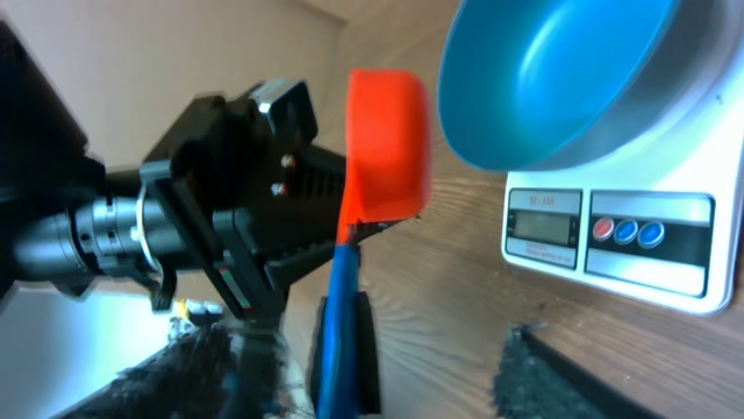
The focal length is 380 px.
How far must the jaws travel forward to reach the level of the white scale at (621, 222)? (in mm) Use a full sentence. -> Along the tool axis, the white scale at (621, 222) sits beyond the tool tip by 138 mm.
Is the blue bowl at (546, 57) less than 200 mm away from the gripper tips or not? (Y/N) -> N
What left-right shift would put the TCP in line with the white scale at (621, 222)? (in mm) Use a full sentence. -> To line the gripper up with the white scale at (621, 222), it needs to move 156 mm to the right.
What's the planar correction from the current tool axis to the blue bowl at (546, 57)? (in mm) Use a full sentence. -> To center the blue bowl at (546, 57) on the tool axis, the gripper moves 132 mm to the right and 57 mm up.
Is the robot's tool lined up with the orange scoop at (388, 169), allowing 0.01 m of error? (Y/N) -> N
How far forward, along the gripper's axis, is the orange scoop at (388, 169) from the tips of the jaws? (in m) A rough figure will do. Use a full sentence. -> Along the tool axis, the orange scoop at (388, 169) sits beyond the tool tip by 0.05 m.
